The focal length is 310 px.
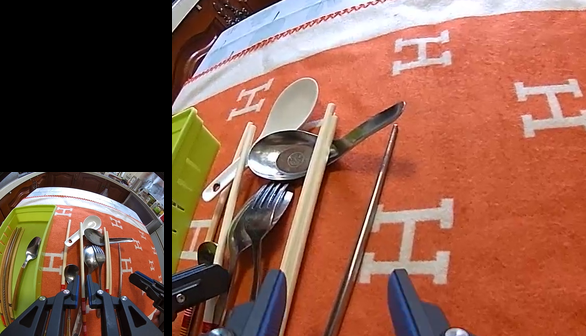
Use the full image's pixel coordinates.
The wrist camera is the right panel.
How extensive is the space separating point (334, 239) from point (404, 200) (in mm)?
45

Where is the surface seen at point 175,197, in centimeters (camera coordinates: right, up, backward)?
(-16.4, -2.1, -21.0)

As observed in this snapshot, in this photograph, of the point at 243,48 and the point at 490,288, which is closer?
the point at 490,288

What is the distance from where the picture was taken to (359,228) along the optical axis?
16.7 cm

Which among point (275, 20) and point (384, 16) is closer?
point (384, 16)

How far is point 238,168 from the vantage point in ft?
0.674

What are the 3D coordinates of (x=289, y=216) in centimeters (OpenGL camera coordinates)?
(-5.6, -3.0, -18.8)

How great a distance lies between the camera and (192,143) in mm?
232

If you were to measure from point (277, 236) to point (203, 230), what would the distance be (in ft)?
0.265

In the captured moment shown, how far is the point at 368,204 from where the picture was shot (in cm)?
17.0

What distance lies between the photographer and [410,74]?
0.218 meters

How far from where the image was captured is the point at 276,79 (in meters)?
0.286

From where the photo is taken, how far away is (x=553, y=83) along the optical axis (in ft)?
0.560

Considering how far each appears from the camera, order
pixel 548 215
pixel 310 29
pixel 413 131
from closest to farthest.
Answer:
pixel 548 215 → pixel 413 131 → pixel 310 29

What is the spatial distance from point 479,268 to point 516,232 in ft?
0.080

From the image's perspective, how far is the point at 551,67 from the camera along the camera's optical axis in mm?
178

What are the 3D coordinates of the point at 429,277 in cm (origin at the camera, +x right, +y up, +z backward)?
(2.5, -5.2, -13.9)

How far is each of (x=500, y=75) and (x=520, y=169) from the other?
0.072 metres

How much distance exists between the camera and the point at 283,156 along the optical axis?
206mm

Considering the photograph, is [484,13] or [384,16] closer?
[484,13]

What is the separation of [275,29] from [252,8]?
49.6 centimetres

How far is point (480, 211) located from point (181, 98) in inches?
16.77

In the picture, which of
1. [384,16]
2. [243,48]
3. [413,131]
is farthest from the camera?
[243,48]
